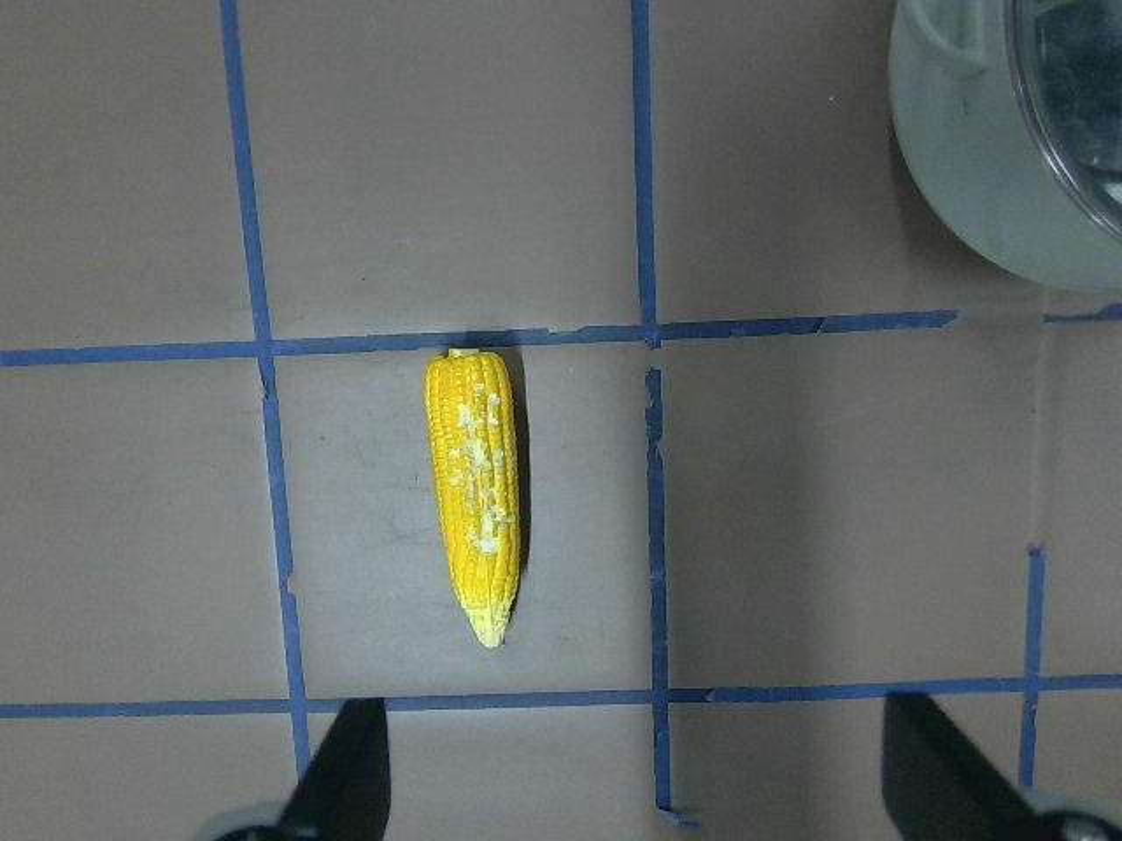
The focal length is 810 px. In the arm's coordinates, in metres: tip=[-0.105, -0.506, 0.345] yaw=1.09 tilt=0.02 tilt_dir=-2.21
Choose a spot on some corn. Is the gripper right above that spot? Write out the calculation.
Corn: pixel (468, 407)
Going straight down, the gripper lands at: (601, 454)
Error right in the image: about -0.074 m
Error up in the image: about 0.036 m
Image right, in the arm's axes = (cos(yaw), sin(yaw)) = (cos(1.09), sin(1.09)) = (0.462, 0.887)
Image up, in the arm's axes = (-sin(yaw), cos(yaw)) = (-0.887, 0.462)
Move = error right * image right + error up * image up = -0.074 * (0.462, 0.887) + 0.036 * (-0.887, 0.462) = (-0.066, -0.049) m
Goal = tip + move = (-0.105, -0.506) + (-0.066, -0.049) = (-0.171, -0.555) m
Length of the move = sqrt((-0.066)^2 + (-0.049)^2) = 0.082 m
Lined up (within 0.02 m)? 0.082 >= 0.02, so no
